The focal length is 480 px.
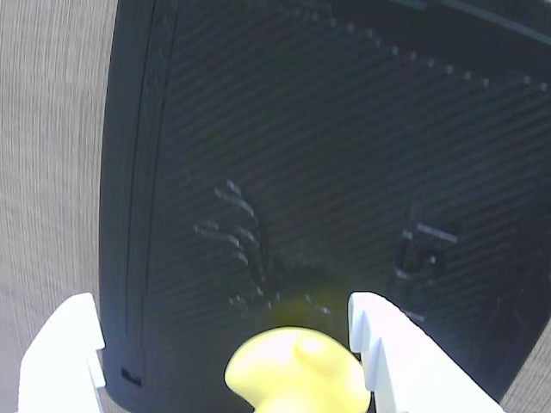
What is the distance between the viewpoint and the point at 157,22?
10.4 cm

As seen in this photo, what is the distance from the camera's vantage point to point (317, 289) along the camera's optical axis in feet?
0.406

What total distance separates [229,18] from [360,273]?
71 mm

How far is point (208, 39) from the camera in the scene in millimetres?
104

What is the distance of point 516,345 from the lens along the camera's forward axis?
0.118m

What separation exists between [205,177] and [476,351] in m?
0.089

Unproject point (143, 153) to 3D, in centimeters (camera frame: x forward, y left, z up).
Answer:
(12.0, 4.5, 1.4)

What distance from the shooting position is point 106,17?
0.366 ft

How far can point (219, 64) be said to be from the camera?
10.6 cm

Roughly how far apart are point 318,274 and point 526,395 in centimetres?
8.6

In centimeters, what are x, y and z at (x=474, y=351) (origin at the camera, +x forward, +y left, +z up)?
(12.1, -4.7, -4.2)

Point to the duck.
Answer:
[297,370]

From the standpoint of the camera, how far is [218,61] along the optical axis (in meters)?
0.106

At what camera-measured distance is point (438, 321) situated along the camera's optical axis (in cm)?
12.0
